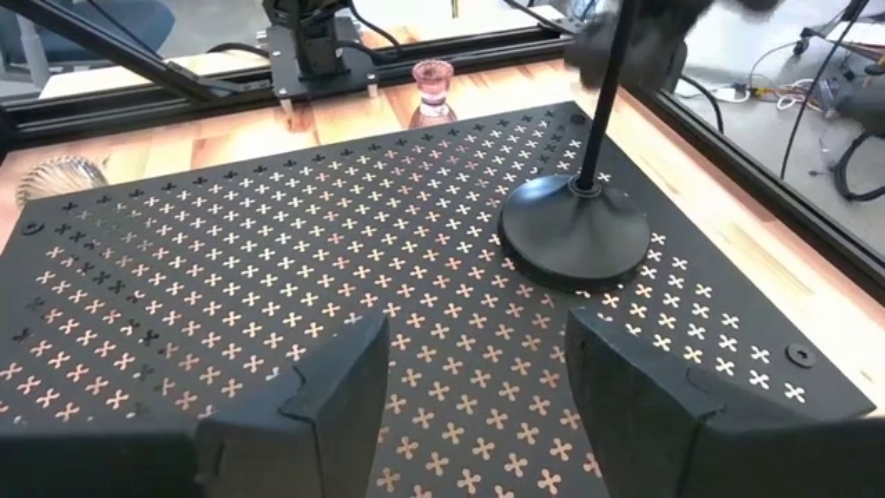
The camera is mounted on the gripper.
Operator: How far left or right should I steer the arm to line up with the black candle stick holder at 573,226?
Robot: Right by 1.8 in
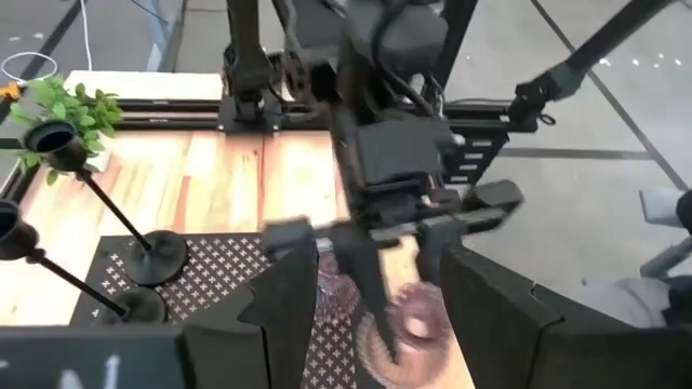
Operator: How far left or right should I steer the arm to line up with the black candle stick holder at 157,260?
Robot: Left by 8.7 in
